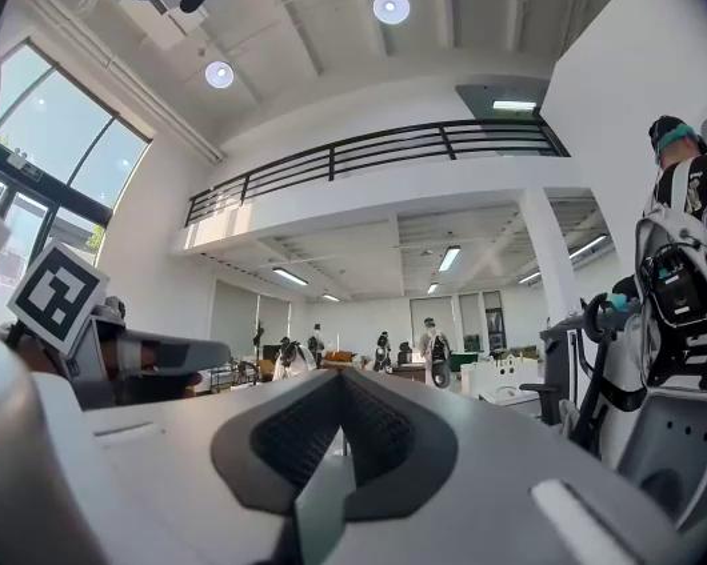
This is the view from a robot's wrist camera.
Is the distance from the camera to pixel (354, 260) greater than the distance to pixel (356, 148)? Yep.
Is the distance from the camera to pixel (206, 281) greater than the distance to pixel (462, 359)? Nope.
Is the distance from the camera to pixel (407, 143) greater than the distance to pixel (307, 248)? Nope.
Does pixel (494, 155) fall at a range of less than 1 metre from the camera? Nope.
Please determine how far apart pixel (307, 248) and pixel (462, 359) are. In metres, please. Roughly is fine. 5.4 metres.
